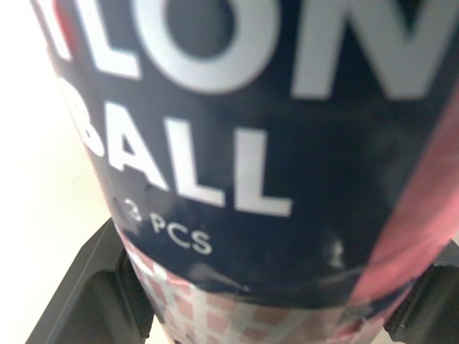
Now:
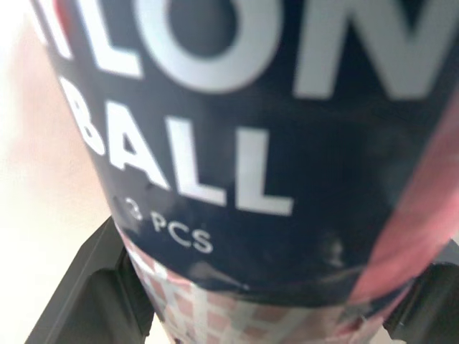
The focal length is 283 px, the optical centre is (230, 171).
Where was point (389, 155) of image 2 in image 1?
[384, 155]
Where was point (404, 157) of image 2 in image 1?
[400, 156]
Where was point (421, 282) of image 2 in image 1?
[422, 281]
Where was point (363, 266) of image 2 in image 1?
[363, 267]
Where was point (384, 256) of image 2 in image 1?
[382, 256]
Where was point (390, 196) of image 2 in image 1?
[387, 195]
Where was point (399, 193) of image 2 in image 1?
[396, 192]
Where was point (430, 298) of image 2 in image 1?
[431, 297]
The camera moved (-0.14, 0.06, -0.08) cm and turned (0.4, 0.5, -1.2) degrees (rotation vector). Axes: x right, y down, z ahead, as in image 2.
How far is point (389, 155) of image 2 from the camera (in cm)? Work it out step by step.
Same point in image 1: (384, 155)
Lens distortion: small
With the camera's turn undone = (384, 155) rotated by (-0.4, -0.5, 1.2) degrees = (381, 160)
Parallax in x = 381 - 389 = -8 px, too small to triangulate
Estimated depth: about 3.8 cm
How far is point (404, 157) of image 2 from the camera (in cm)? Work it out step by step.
Same point in image 1: (400, 156)
Lens distortion: small
With the camera's turn undone = (400, 156) rotated by (-0.4, -0.5, 1.2) degrees = (397, 162)
Parallax in x = 397 - 404 = -7 px, too small to triangulate
Estimated depth: about 3.9 cm
